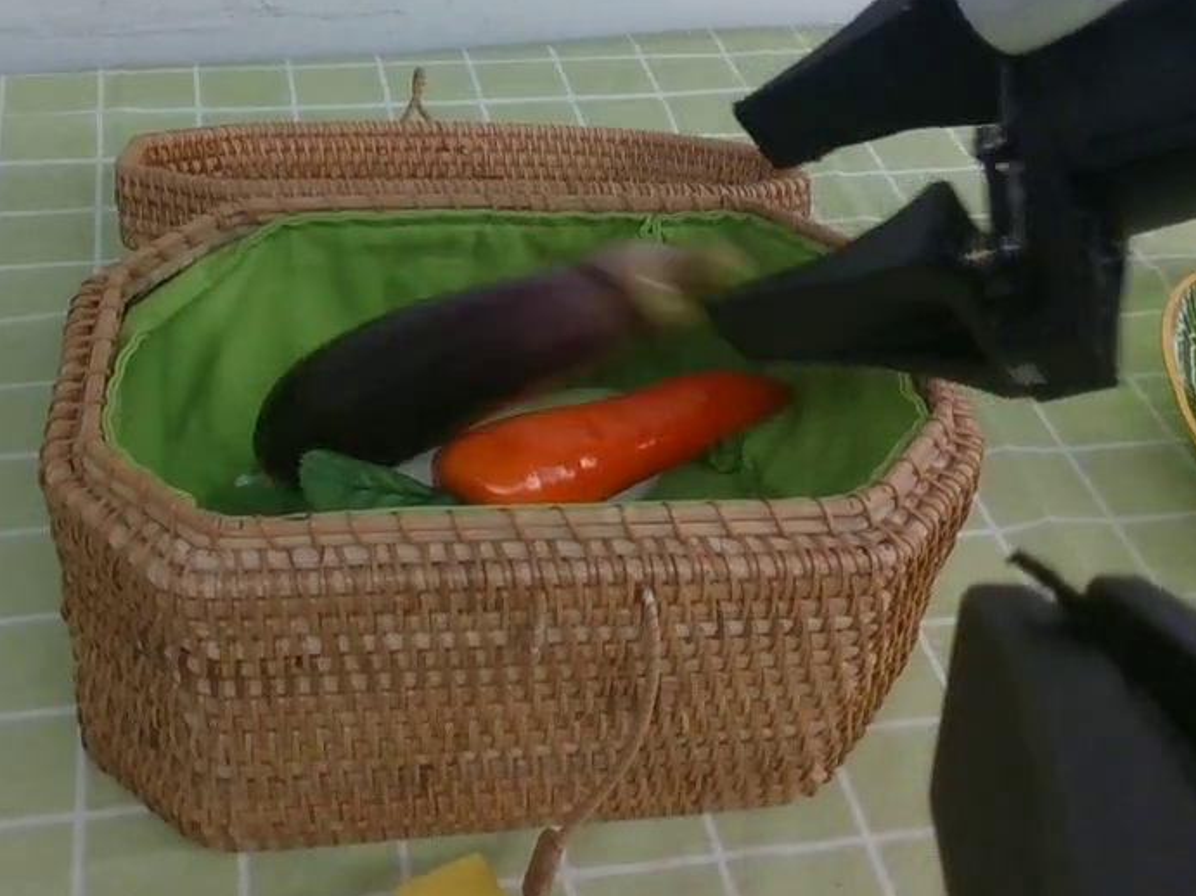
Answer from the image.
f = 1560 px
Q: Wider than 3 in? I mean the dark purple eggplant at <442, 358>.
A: No.
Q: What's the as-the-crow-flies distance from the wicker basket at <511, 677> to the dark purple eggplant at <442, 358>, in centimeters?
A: Roughly 11.2 cm.
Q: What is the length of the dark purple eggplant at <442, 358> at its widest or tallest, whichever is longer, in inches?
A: Roughly 6.4 in.
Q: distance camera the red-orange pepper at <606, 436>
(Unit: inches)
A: Roughly 20.2 in.
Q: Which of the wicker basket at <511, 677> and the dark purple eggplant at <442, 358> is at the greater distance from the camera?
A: The dark purple eggplant.
